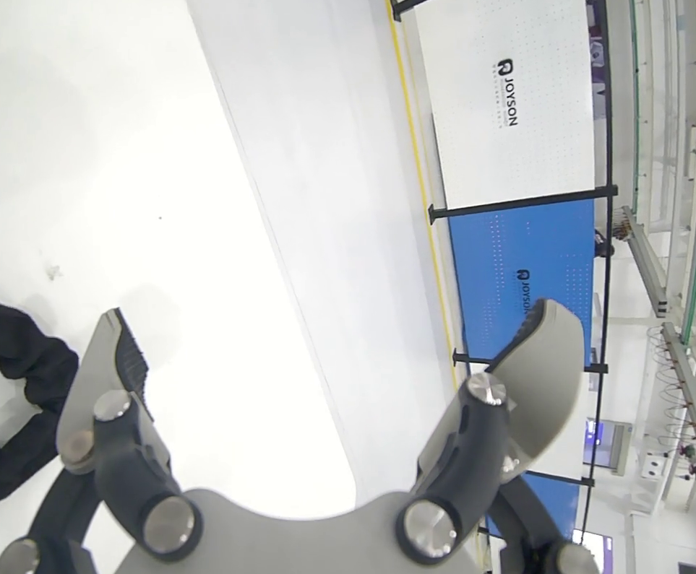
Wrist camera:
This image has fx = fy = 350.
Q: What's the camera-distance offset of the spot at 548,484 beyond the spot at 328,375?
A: 210 centimetres
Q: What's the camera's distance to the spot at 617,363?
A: 458 centimetres
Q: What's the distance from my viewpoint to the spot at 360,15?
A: 186 centimetres
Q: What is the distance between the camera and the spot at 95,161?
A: 20 centimetres
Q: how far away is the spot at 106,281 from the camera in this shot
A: 21 centimetres
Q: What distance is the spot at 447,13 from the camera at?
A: 220 centimetres
